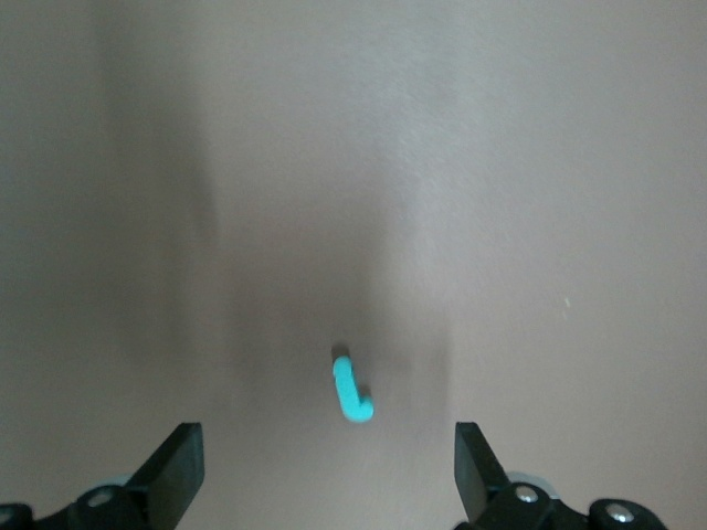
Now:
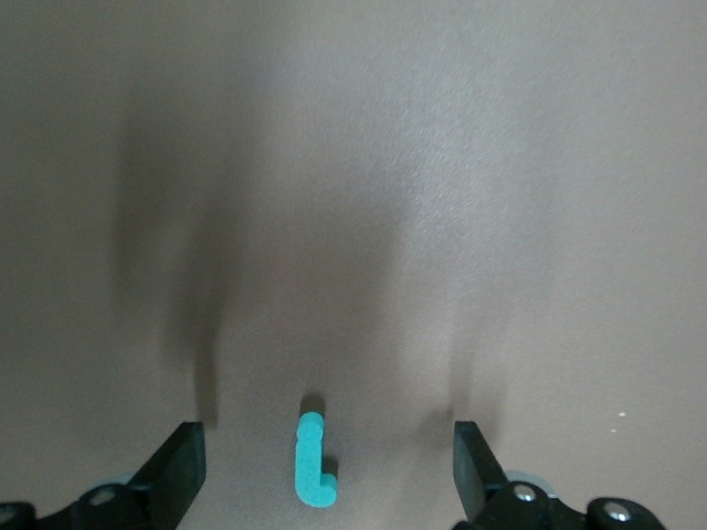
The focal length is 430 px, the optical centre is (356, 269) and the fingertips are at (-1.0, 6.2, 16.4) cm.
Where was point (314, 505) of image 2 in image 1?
[358, 420]
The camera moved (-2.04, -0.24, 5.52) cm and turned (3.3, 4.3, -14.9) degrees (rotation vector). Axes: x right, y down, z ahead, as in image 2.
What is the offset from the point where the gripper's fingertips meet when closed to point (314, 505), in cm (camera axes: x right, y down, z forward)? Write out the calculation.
Match in image 1: (358, 420)
Lens distortion: small
Without the rotation = (358, 420) rotated by (-3.3, -4.3, 14.9) degrees = (282, 440)
Shift in y = 440 − 505 = -65 px
Pixels from centre = 440 − 269 = 171 px
Depth = (focal length × move down − pixels from centre × move ahead) ÷ shift = (430 × (-0.24) − 171 × 5.52) ÷ (-65) = (-103.2 − 943.92) ÷ (-65) = -1047.12 ÷ (-65) = 16.1 cm
Right of the camera = (x − centre x) × depth ÷ focal length = (314 − 356) × 16.1 ÷ 430 = -1.6 cm
Down from the camera = (y − centre y) × depth ÷ focal length = (505 − 269) × 16.1 ÷ 430 = 8.8 cm
From the fingertips = (right, down, depth) − fingertips = (-1.6, 8.8, 16.1) − (-1.0, 6.2, 16.4) = (-0.6, 2.6, -0.3) cm
Is that point where the fingertips would close? no
